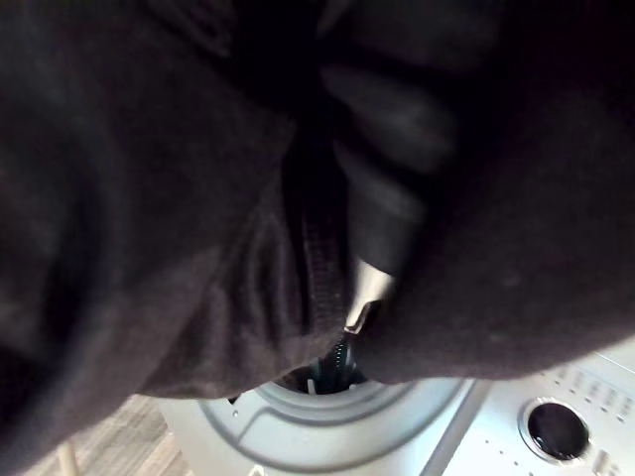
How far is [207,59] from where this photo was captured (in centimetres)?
5.5

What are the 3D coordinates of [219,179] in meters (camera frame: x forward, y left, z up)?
(0.065, 0.023, 0.014)

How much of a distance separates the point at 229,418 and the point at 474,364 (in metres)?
0.383

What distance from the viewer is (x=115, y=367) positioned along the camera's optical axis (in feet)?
0.211

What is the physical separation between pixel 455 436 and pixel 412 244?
0.293 metres

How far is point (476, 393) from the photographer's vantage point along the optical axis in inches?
11.40

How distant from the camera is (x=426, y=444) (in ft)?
0.926

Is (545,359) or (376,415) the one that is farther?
(376,415)

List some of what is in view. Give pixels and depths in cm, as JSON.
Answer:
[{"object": "garment", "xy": [150, 197], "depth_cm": 5.7}]

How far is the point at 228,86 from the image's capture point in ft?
0.192

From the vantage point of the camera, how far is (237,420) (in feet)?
1.203

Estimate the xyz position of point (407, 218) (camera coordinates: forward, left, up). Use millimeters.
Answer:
(62, -17, 6)

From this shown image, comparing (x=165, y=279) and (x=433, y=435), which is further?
(x=433, y=435)

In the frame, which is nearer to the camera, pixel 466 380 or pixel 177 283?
pixel 177 283

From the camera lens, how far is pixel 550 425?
25.5 cm

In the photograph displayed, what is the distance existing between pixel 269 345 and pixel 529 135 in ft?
0.259

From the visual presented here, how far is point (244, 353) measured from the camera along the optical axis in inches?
3.45

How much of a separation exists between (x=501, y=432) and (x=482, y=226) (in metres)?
0.306
